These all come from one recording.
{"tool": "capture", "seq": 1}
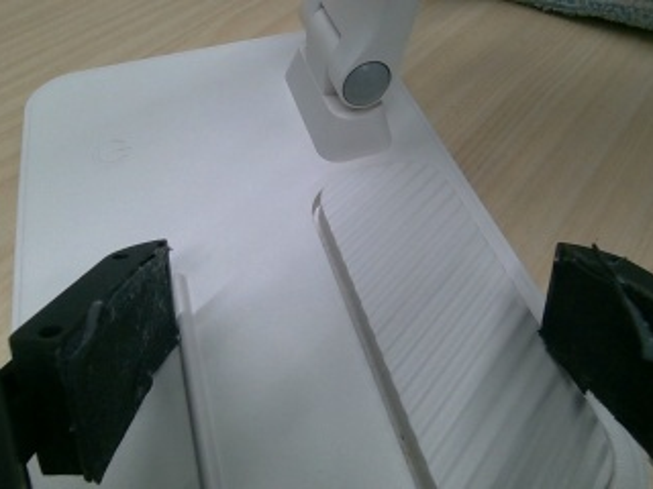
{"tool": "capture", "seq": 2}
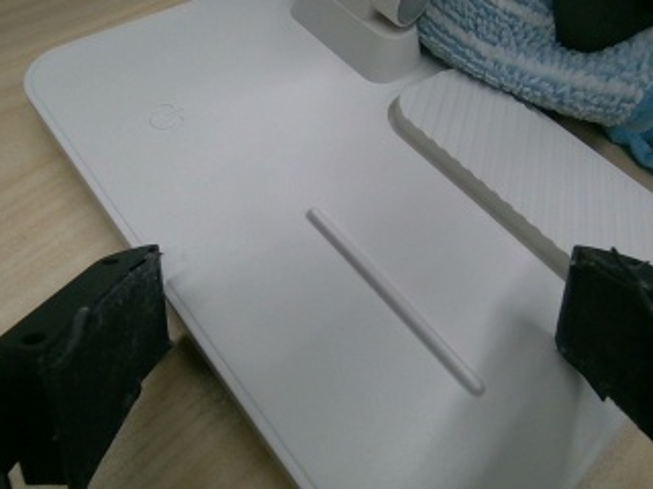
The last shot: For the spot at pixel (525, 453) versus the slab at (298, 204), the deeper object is the slab at (298, 204).
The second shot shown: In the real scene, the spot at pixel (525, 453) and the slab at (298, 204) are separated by 7.3 centimetres, point to point.
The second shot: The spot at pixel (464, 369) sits 9.5 centimetres from the camera.
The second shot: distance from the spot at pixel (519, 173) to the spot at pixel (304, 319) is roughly 7.5 centimetres
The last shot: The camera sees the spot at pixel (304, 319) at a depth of 9.9 centimetres.
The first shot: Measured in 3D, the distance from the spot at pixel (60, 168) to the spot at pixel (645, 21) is 25.0 centimetres.
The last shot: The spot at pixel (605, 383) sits 7.9 centimetres from the camera.
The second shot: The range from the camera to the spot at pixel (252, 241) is 10.8 centimetres.
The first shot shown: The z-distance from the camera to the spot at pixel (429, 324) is 11.0 centimetres.
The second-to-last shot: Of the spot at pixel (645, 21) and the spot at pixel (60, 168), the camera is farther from the spot at pixel (645, 21).
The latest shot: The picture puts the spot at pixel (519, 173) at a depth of 12.6 centimetres.
